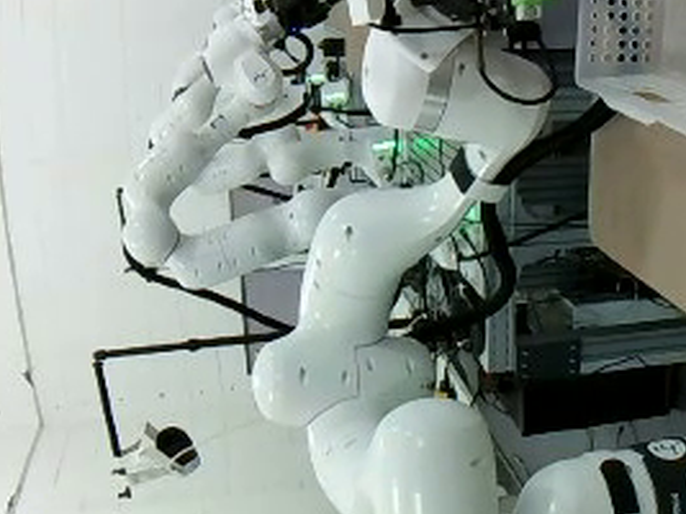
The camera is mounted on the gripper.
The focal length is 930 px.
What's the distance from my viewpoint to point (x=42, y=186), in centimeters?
459.0 centimeters

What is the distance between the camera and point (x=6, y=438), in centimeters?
469.3 centimeters

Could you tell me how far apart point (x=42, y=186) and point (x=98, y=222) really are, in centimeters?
34.6 centimeters

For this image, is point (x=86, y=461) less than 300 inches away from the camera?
yes

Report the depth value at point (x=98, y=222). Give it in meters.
4.676 meters

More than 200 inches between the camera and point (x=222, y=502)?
no

